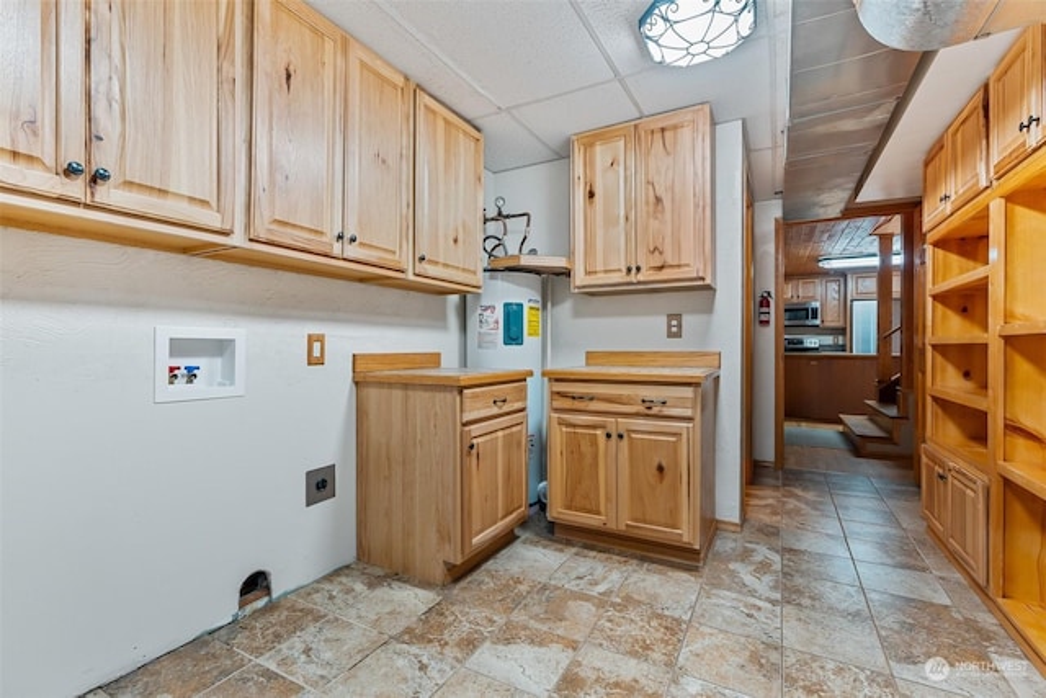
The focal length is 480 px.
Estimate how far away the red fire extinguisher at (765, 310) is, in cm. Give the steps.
Edges: (766, 290), (763, 326)
Actual size ≈ 29.5 cm
Size in the image = √((766 - 763)² + (326 - 290)²) = 36 px
Depth = focal length · actual size / size in the image = 480 · 29.5 / 36 = 393.3 cm
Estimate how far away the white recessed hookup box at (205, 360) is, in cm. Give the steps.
Edges: (154, 364), (246, 364)
Actual size ≈ 30.9 cm
Size in the image = 246 - 154 = 92 px
Depth = focal length · actual size / size in the image = 480 · 30.9 / 92 = 161.2 cm
